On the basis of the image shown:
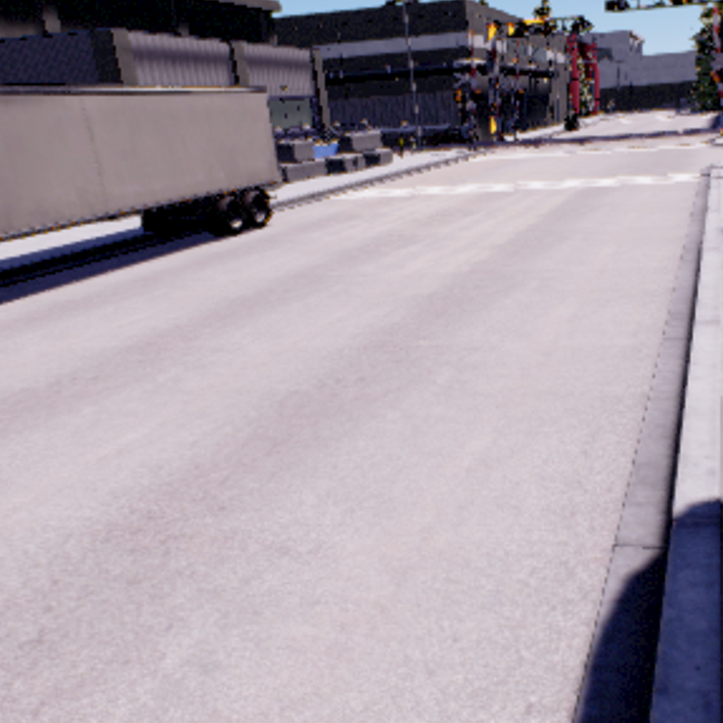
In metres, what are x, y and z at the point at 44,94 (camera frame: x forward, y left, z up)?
(18.13, 6.09, 5.37)

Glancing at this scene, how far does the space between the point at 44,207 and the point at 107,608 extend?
1387 centimetres

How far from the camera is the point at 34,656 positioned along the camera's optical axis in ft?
18.0

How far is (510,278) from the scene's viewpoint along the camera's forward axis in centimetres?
1458

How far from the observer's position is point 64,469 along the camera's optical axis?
335 inches

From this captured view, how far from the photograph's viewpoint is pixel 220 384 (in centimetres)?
1055

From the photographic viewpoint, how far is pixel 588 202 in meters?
24.0

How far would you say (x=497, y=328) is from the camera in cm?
1136

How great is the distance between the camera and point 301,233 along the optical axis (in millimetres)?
23749

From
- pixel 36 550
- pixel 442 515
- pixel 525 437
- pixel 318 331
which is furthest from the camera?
pixel 318 331

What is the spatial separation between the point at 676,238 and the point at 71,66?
1029 inches

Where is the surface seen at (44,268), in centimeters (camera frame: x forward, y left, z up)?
(2131, 718, 220)

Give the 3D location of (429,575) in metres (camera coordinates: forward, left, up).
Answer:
(5.52, -0.50, -1.46)

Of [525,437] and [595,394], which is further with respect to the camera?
[595,394]

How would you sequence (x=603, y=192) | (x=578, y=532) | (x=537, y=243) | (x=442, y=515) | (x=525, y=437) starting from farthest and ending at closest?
(x=603, y=192) → (x=537, y=243) → (x=525, y=437) → (x=442, y=515) → (x=578, y=532)

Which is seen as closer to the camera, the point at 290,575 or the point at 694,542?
the point at 694,542

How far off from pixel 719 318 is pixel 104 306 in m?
11.4

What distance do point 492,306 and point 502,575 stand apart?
7797mm

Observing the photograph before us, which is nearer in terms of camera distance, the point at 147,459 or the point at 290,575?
the point at 290,575

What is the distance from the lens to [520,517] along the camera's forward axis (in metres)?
6.06

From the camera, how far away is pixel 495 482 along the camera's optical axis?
6705mm

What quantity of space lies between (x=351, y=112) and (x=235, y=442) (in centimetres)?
5974

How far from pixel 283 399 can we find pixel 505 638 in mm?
5341
